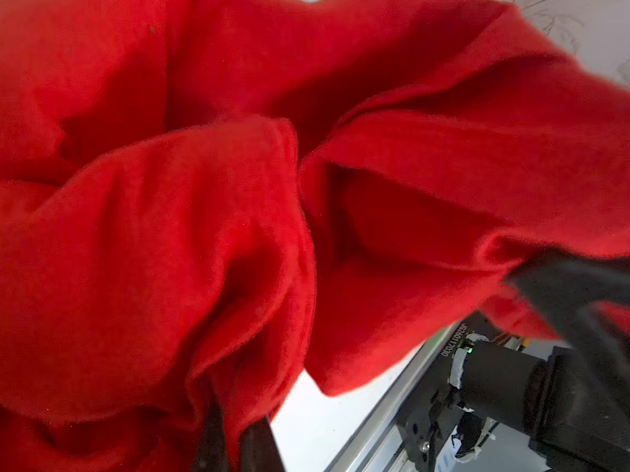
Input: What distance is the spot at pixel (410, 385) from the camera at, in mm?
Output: 365 millimetres
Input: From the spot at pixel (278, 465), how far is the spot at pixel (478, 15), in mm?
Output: 120 millimetres
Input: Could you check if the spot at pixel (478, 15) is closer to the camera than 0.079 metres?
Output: no
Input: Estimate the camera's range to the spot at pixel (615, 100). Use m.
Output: 0.093 metres
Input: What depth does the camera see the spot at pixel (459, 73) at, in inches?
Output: 4.0 inches
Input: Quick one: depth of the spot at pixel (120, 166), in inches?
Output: 2.8 inches
